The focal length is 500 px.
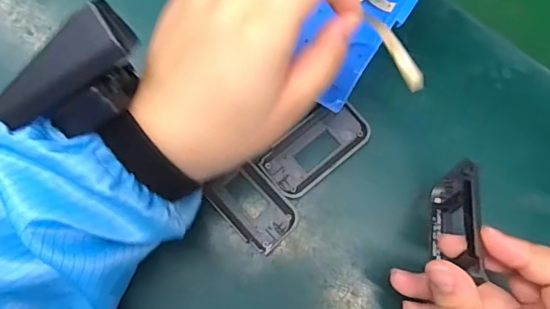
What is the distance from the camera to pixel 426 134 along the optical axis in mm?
352

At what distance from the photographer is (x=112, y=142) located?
0.243 m

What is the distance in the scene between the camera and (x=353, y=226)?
333mm

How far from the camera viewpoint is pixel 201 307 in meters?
0.322

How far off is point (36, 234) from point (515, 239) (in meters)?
0.230

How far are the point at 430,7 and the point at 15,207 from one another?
30.6 cm

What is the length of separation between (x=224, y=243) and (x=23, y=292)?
0.392ft

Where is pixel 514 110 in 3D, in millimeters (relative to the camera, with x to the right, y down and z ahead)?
(169, -31, 351)

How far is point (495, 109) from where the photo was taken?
353 mm

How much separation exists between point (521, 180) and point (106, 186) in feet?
0.901

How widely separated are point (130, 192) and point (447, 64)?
24.3cm

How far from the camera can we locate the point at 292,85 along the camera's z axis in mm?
240

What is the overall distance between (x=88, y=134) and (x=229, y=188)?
11.6 centimetres

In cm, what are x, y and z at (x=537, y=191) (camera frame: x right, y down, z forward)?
(18.0, 2.6, 34.2)

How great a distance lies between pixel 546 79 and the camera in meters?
0.354

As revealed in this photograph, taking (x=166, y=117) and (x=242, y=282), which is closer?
(x=166, y=117)

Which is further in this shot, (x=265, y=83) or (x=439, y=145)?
(x=439, y=145)

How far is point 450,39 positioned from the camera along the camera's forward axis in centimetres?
36.2

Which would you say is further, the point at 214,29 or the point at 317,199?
the point at 317,199

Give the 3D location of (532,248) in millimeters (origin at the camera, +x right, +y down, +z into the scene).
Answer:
(123, 45, 240)

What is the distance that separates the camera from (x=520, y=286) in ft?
0.848
